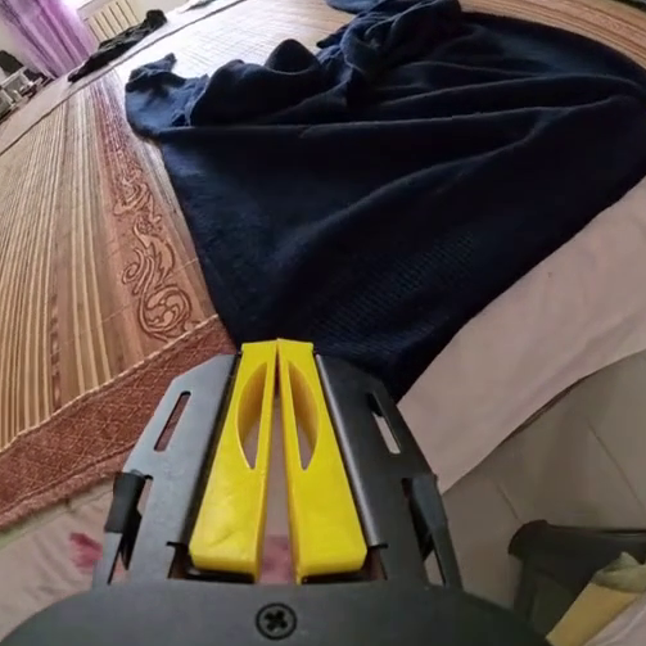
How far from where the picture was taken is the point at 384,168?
0.317 meters

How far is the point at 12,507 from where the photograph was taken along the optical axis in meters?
0.229

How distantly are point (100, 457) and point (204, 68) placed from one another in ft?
2.540

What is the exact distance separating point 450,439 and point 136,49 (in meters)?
1.614

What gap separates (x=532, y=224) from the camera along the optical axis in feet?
0.860

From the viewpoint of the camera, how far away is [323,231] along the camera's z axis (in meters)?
0.287

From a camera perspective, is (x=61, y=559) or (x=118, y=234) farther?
(x=118, y=234)

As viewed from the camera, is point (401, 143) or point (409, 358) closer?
point (409, 358)

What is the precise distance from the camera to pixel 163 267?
34.0 centimetres

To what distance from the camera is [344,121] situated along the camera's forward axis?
36.0 cm

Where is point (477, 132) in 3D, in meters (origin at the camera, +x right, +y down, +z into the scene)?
(0.145, -0.174, 0.298)

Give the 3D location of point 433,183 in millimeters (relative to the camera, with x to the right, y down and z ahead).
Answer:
(94, -116, 288)

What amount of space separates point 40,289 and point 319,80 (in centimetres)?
45.0

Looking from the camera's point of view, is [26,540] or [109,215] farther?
[109,215]

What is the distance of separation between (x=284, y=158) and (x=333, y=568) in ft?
1.211

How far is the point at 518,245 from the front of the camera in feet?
0.846

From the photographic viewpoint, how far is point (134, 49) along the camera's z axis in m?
1.076

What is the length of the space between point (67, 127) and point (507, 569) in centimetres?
174.8

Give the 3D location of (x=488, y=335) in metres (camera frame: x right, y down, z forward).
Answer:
(0.127, 0.008, 0.264)

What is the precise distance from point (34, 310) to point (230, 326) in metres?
0.309

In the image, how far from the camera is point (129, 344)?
29.9 cm
